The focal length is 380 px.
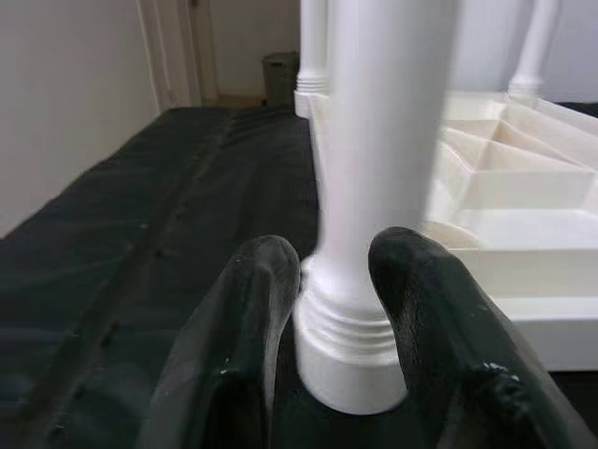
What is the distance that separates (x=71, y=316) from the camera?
0.726 feet

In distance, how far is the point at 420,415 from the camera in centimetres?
7.0

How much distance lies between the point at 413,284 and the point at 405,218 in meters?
0.058

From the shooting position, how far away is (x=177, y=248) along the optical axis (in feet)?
0.929

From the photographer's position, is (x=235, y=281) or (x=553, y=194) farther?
(x=553, y=194)

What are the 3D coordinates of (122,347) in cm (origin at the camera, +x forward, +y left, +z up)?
(19.9, 9.5, -6.6)

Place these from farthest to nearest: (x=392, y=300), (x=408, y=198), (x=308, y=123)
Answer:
(x=308, y=123) > (x=408, y=198) > (x=392, y=300)

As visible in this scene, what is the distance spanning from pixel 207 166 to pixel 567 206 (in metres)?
0.356

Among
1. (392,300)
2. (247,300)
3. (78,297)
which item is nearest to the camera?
(247,300)

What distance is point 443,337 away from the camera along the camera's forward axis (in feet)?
0.202

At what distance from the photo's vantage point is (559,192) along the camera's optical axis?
305 millimetres

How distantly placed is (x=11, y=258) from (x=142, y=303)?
129 millimetres

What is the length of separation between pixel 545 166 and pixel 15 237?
17.59 inches

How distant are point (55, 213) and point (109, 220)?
0.058 m

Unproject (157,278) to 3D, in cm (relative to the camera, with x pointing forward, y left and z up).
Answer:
(25.1, 9.6, -3.7)

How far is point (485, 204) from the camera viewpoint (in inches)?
12.08

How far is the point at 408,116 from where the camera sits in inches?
4.57

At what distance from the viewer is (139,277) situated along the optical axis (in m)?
0.253

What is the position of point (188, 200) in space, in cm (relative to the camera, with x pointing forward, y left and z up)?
(35.7, 10.7, 2.1)

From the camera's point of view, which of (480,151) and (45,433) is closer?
(45,433)

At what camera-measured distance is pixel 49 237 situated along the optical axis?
30.2cm

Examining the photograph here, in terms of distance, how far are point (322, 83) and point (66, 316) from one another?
0.474 m

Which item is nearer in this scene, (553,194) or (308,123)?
(553,194)
